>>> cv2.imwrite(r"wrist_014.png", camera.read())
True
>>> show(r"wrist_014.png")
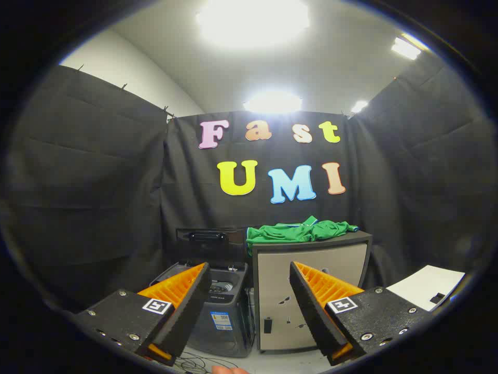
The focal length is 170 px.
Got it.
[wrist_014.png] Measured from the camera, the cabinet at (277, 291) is forty-one centimetres away.
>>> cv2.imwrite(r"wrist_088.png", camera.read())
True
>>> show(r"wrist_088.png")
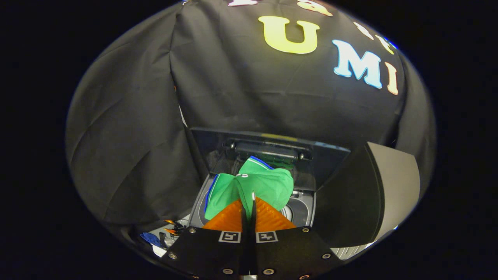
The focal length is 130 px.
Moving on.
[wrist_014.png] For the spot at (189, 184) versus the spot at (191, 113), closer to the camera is the spot at (189, 184).
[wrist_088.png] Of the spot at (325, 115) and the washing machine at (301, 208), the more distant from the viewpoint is the spot at (325, 115).
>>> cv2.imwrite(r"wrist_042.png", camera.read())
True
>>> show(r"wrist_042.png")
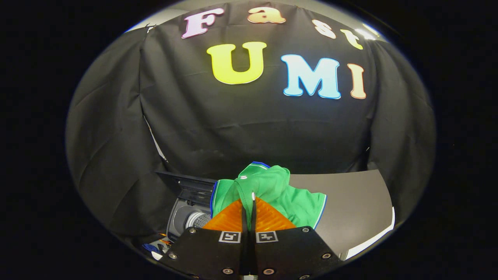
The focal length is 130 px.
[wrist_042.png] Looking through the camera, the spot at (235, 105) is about seventy-two centimetres away.
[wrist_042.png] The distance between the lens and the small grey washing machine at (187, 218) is forty-six centimetres.
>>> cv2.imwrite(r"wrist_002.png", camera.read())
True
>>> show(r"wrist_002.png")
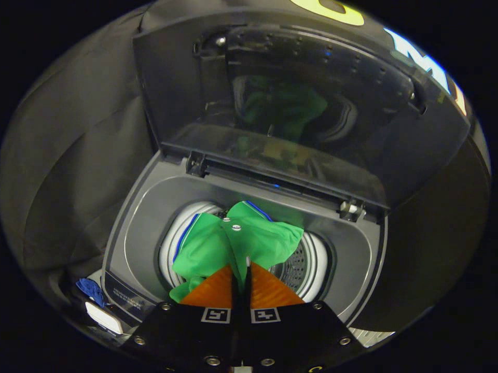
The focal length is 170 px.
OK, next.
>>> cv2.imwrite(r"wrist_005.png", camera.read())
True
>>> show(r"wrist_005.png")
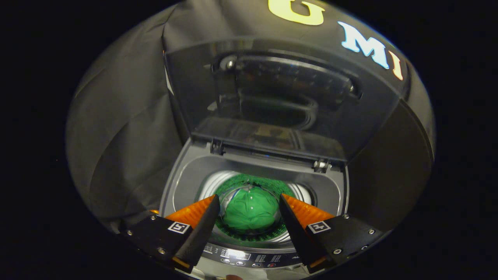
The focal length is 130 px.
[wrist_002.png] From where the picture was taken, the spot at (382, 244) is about eighteen centimetres away.
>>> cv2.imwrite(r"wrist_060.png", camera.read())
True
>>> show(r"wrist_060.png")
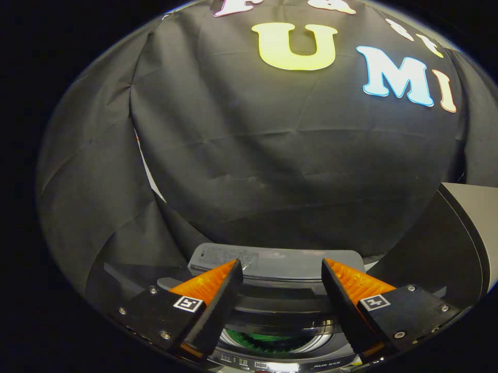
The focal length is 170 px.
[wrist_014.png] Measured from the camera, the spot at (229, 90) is two hundred fifty-seven centimetres away.
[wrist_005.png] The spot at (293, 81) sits fourteen centimetres from the camera.
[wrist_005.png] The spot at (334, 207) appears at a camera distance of twenty-one centimetres.
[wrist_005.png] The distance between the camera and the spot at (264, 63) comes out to twelve centimetres.
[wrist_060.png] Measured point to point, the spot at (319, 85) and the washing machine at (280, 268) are sixty-eight centimetres apart.
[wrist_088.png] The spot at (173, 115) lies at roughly fifty-seven centimetres from the camera.
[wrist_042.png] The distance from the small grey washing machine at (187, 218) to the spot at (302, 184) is fifty-five centimetres.
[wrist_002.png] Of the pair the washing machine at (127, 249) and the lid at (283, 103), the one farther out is the washing machine.
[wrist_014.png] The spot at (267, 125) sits one hundred forty-nine centimetres from the camera.
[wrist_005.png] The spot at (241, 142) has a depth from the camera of twenty-six centimetres.
